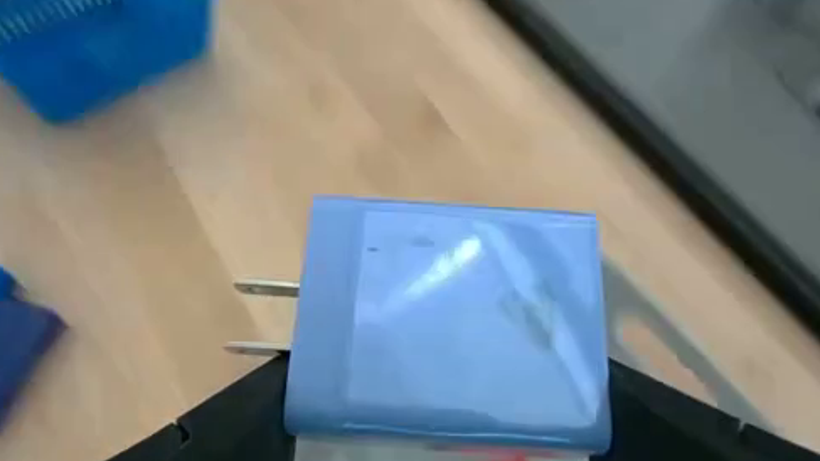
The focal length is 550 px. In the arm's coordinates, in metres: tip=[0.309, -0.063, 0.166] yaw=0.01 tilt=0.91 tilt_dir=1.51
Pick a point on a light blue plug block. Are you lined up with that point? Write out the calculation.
Light blue plug block: at (450, 345)
Spot straight below the gripper: (436, 376)
Error right in the picture ≈ 0.000 m
Error up in the picture ≈ -0.001 m
Picture right, in the arm's axes = (cos(yaw), sin(yaw)) = (cos(0.01), sin(0.01)) = (1.000, 0.010)
Picture up, in the arm's axes = (-sin(yaw), cos(yaw)) = (-0.010, 1.000)
Move = error right × picture right + error up × picture up = 0.000 × (1.000, 0.010) + (-0.001) × (-0.010, 1.000) = (0.000, -0.001) m
Target = tip + move = (0.309, -0.063) + (0.000, -0.001) = (0.309, -0.064) m
Distance to move = √(0.000² + (-0.001)²) = 0.001 m
Lined up (within 0.02 m)? 0.001 < 0.02, so yes
